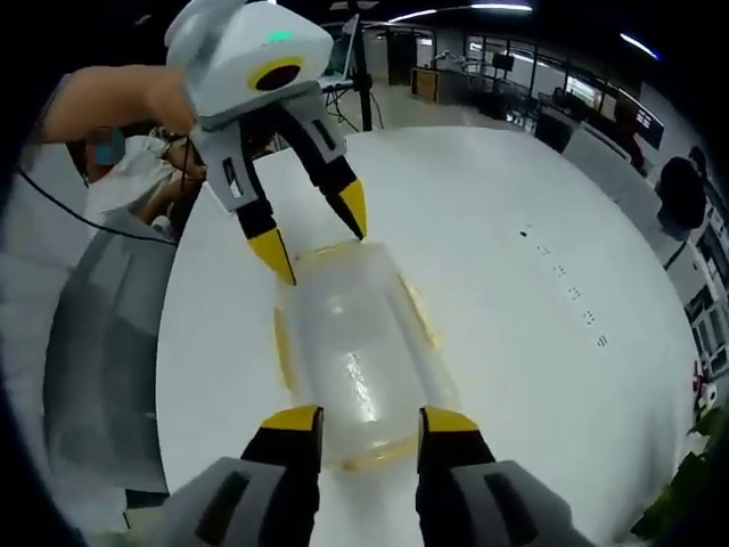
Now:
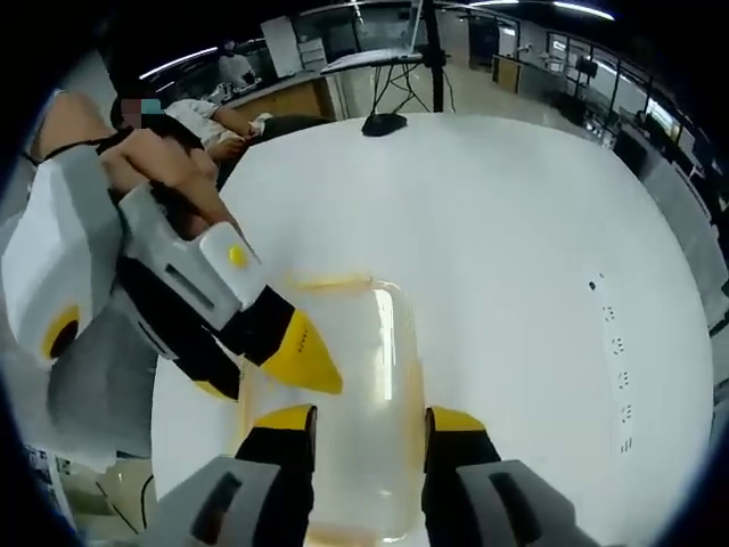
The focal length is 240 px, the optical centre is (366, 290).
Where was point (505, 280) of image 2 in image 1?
[452, 243]
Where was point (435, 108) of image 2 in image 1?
[365, 128]
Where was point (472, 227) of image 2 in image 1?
[416, 212]
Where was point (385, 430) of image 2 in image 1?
[395, 370]
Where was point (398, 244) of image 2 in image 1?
hidden
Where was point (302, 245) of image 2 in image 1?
hidden
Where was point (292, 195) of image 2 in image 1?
hidden
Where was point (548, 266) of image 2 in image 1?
[483, 228]
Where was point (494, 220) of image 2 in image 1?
[433, 204]
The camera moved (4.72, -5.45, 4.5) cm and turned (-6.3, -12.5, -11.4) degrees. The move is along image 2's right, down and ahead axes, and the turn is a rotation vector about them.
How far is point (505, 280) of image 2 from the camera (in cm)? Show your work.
In image 1: (452, 243)
Lens distortion: too large to triangulate
Estimated depth ~ 22.5 cm
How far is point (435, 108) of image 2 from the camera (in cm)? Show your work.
In image 1: (365, 128)
Lens distortion: too large to triangulate
Estimated depth ~ 63.0 cm
